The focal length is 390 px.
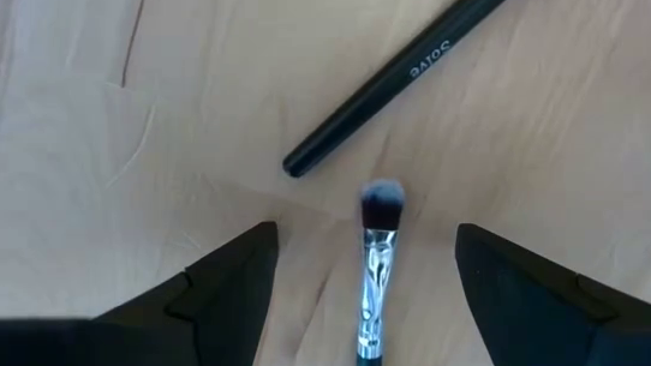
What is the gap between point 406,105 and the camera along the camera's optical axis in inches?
3.92

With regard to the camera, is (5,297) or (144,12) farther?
(5,297)

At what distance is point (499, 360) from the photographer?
3.37 inches

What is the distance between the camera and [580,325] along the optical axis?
61mm

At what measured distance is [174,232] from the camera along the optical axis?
0.108 metres

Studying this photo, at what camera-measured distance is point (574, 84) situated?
100mm

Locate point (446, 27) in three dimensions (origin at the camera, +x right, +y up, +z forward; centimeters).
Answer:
(2.8, 3.6, 8.9)

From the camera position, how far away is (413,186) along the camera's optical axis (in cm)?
10.6

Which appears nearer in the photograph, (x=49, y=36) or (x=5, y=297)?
(x=49, y=36)

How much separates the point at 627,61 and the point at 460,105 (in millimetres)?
45

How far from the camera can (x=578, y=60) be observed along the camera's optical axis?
98 millimetres

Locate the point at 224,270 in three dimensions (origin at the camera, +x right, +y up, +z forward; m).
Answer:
(-0.020, -0.017, 0.076)

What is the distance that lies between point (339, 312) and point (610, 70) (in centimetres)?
10.0

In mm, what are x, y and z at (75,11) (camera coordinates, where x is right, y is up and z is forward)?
(-59, 40, 91)

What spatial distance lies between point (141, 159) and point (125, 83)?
0.063 ft

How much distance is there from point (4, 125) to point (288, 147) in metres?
0.071

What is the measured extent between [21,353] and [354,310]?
0.302 ft

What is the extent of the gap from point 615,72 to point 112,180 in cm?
13.5

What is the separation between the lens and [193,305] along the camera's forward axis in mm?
63

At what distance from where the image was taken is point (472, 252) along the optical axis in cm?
9.6
